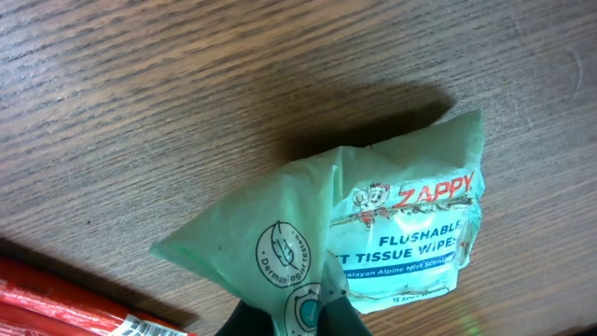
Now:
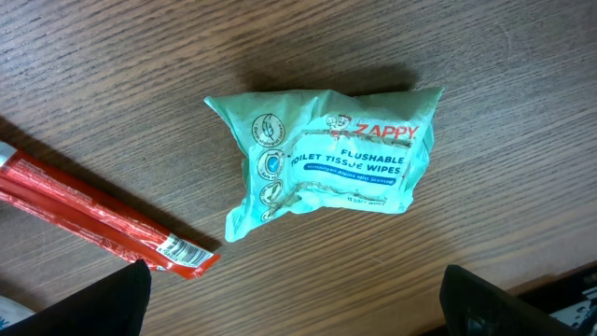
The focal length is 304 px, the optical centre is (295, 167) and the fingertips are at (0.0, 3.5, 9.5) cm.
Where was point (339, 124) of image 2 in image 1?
[373, 199]
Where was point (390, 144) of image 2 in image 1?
[446, 208]
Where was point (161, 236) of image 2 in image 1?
[114, 320]
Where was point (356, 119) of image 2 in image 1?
[397, 186]
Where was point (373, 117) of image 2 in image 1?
[419, 175]
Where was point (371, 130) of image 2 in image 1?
[419, 195]
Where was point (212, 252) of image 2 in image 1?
[185, 331]
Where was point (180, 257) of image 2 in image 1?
out of view
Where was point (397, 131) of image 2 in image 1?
[452, 186]
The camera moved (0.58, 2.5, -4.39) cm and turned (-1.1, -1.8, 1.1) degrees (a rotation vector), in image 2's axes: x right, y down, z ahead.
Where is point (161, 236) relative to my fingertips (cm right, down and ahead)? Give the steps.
Same point in image 1: (114, 320)
Lens distortion: small
With the camera's turn undone = (114, 320) rotated by (1.1, 1.8, -1.1) degrees = (131, 313)
Shift in y = 313 - 236 = 77 px
Pixels from centre = 313 - 167 = 146 px
Depth = (focal length * move down - pixels from centre * move ahead) / shift = (304 * 2.5 - 146 * (-4.39)) / 77 = (760 - (-640.94)) / 77 = 1400.94 / 77 = 18.2 cm
Right of the camera = (x - centre x) * depth / focal length = (161 - 295) * 18.2 / 304 = -8.0 cm
Down from the camera = (y - centre y) * depth / focal length = (236 - 167) * 18.2 / 304 = 4.1 cm
Offset = (right, down, depth) - fingertips = (-8.0, 4.1, 18.2) - (0.0, 3.5, 9.5) = (-8.0, 0.6, 8.7) cm
If I closed now, would that point be between the fingertips? no
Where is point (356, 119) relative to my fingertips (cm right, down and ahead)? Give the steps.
Same point in image 1: (397, 186)
Lens distortion: small
With the camera's turn undone = (397, 186) rotated by (1.1, 1.8, -1.1) degrees = (408, 178)
Shift in y = 178 - 119 = 59 px
Pixels from centre = 178 - 167 = 11 px
Depth = (focal length * move down - pixels from centre * move ahead) / shift = (304 * 2.5 - 11 * (-4.39)) / 59 = (760 - (-48.29)) / 59 = 808.29 / 59 = 13.7 cm
Right of the camera = (x - centre x) * depth / focal length = (356 - 295) * 13.7 / 304 = 2.7 cm
Down from the camera = (y - centre y) * depth / focal length = (119 - 167) * 13.7 / 304 = -2.2 cm
Offset = (right, down, depth) - fingertips = (2.7, -2.2, 13.7) - (0.0, 3.5, 9.5) = (2.7, -5.7, 4.2) cm
If I closed now, would that point be between the fingertips? no
